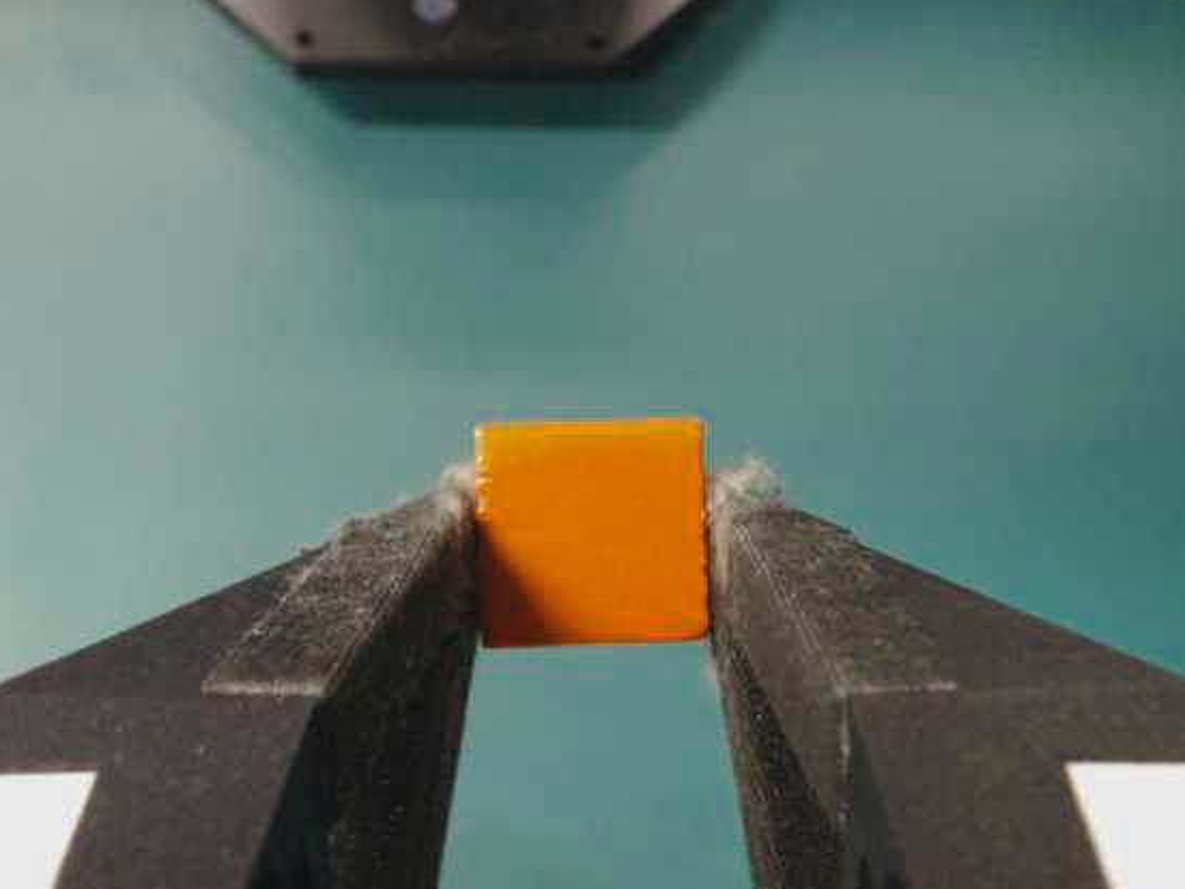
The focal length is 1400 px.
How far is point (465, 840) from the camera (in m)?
0.303
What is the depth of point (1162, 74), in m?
0.398
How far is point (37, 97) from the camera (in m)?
0.373
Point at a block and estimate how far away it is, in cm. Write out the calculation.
Position in the image: (592, 530)
Endpoints: (591, 421), (595, 645)
Size in pixels = sqrt((595 - 591)^2 + (645 - 421)^2) = 224 px
Actual size ≈ 2.5 cm
Distance from the camera = focal length * actual size / size in pixels = 1400 * 2.5 / 224 = 15.6 cm
